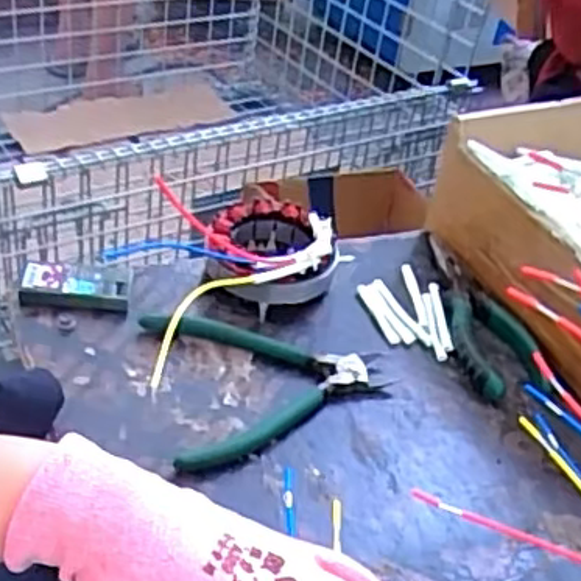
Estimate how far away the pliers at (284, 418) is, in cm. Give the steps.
Opposite edges: (139, 321), (385, 384)
Actual span across the view ≈ 15.1 cm
Apparent span = √((385 - 139)² + (384 - 321)²) = 254 px
Focal length ≈ 890 px
Depth = focal length · actual span / apparent span = 890 · 15.1 / 254 = 52.9 cm
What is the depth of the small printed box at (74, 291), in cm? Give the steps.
Opposite edges: (20, 283), (130, 291)
Actual span across the view ≈ 6.9 cm
Apparent span = √((130 - 20)² + (291 - 283)²) = 110 px
Depth = focal length · actual span / apparent span = 890 · 6.9 / 110 = 55.8 cm
